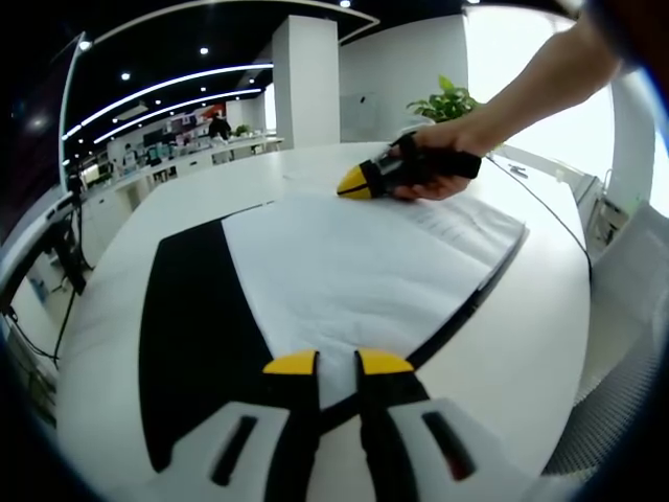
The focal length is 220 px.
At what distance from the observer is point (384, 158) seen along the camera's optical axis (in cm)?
27.3

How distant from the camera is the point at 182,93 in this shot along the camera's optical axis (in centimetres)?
376.9

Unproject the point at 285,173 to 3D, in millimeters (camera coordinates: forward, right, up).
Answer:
(527, -130, 197)

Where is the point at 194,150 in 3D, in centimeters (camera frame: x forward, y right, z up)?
(299.6, -250.7, 177.2)

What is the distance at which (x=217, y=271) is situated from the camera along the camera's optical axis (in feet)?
0.644

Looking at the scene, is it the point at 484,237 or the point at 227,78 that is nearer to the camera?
the point at 484,237

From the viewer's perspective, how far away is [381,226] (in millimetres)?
245

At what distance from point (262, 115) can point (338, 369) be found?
7423mm

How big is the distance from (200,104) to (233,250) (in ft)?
24.534

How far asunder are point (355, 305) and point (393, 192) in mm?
198

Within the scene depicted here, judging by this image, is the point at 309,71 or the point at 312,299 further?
the point at 309,71

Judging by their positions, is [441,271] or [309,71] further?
[309,71]

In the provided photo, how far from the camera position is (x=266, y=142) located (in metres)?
2.232

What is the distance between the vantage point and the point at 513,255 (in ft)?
0.657

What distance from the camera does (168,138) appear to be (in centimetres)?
339.7

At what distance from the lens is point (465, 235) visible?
218 mm

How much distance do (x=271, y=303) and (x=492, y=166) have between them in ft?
3.533

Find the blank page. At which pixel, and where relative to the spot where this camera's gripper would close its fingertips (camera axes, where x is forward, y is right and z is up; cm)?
(345, 273), offset (6.8, 0.4, 3.9)
